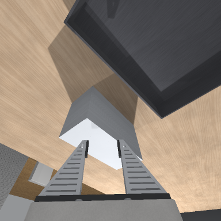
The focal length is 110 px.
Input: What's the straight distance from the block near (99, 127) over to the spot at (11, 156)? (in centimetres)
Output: 130.8cm.
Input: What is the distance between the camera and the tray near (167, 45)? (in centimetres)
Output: 15.9cm.
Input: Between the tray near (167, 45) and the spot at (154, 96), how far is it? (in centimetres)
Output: 8.1cm.
